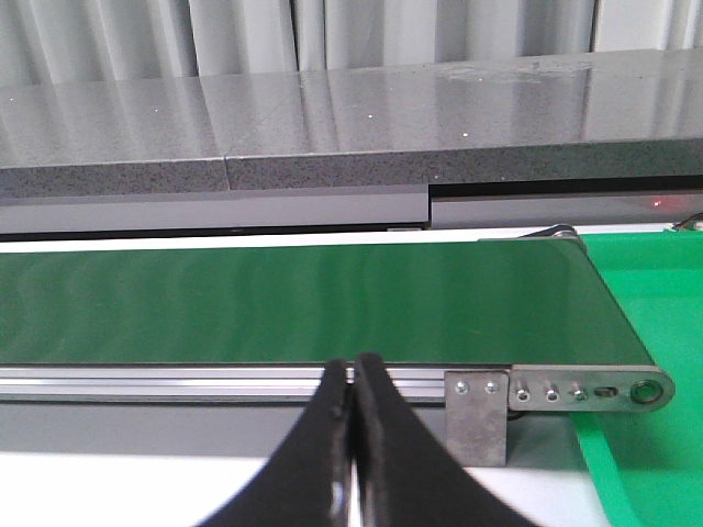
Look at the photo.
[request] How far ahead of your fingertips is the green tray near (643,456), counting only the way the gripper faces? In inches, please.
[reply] About 6.1 inches.
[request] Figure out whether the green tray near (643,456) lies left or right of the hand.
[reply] My answer: right.
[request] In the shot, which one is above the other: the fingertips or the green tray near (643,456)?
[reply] The fingertips appear above the green tray near (643,456) in the shot.
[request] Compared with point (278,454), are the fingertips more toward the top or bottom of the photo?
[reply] The fingertips are nearer the top of the photo than point (278,454).
